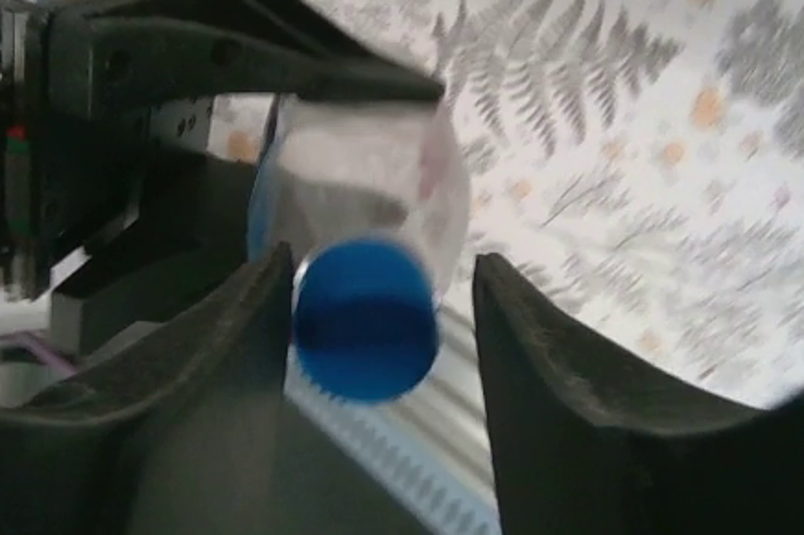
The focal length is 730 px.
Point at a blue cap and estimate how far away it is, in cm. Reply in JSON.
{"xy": [366, 321], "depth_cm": 14.4}
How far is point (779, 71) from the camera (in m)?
0.324
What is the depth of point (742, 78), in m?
0.335
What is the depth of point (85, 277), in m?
0.195
